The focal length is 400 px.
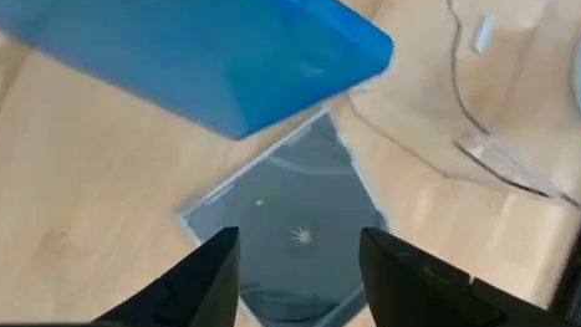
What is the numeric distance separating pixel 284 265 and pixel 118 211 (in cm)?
11.6

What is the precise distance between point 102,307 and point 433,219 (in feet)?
0.836

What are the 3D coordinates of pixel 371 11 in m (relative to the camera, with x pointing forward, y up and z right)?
(0.295, 0.108, 0.057)

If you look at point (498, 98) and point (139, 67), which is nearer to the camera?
point (139, 67)

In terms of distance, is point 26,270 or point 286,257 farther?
point 286,257

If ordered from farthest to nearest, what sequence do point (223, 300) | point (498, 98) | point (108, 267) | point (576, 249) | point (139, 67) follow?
point (576, 249), point (498, 98), point (108, 267), point (139, 67), point (223, 300)

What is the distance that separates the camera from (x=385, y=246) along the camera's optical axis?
0.093m

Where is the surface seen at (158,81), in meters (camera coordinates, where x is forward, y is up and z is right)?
(0.201, 0.042, -0.067)

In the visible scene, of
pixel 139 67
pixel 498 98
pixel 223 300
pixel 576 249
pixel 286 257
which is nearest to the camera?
pixel 223 300

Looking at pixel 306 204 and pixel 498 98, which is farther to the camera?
pixel 498 98

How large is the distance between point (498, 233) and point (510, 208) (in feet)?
0.084

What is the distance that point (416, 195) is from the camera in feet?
1.070

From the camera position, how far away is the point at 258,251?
0.884ft

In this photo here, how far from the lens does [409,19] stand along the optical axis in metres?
0.310

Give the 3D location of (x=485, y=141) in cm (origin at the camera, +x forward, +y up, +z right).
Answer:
(35.4, 1.9, 16.5)

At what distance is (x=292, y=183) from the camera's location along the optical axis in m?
0.276

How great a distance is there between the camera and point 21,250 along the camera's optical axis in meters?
0.209

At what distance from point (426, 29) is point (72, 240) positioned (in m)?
0.288

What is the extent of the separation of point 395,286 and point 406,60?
0.257 metres

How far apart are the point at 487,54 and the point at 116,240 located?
32.0 cm

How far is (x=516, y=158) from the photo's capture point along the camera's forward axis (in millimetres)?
372

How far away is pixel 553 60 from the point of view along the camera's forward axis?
0.381 meters

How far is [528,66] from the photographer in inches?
14.51
